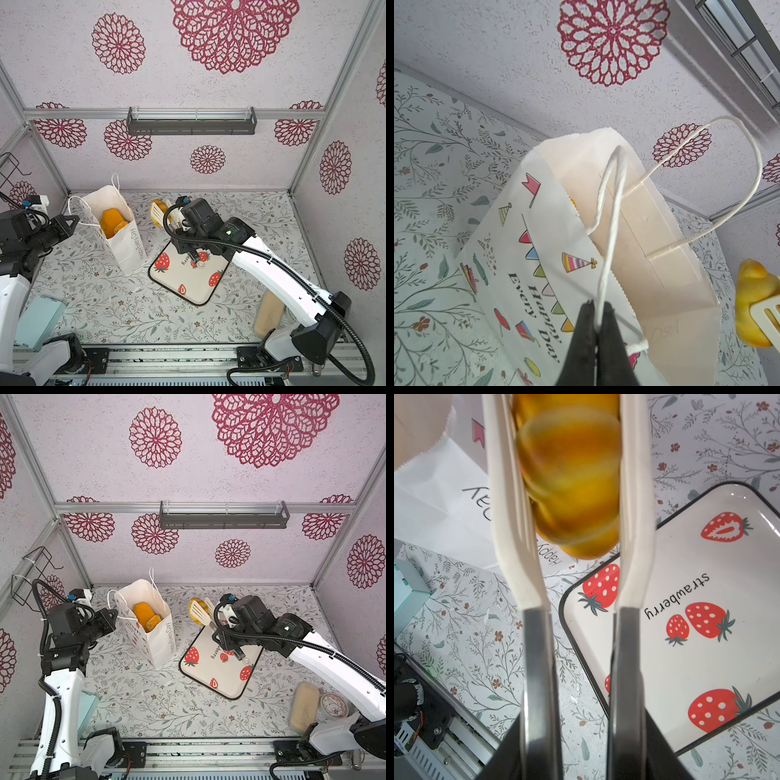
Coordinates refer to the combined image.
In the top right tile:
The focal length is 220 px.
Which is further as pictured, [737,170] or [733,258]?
[733,258]

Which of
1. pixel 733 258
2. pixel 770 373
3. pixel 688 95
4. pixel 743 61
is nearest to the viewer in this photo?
pixel 743 61

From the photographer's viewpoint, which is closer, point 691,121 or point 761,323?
point 761,323

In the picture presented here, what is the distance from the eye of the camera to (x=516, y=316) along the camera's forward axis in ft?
0.728

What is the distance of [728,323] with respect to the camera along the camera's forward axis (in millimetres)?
655

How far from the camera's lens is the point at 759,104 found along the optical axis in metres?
0.534

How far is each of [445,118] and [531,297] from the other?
407mm

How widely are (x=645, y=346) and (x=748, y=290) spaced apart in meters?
0.188

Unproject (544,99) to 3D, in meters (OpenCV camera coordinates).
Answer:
(-0.103, -0.211, 0.523)

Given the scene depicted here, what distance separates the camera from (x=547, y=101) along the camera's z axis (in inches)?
20.74

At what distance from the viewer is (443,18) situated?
1.302ft

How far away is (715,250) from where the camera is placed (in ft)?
2.690

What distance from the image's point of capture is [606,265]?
9.4 cm

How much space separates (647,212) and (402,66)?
0.552 m

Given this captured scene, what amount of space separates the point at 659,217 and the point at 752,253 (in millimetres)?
836

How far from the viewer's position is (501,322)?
0.858 ft

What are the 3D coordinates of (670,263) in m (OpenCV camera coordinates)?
(0.094, 0.075, 0.240)
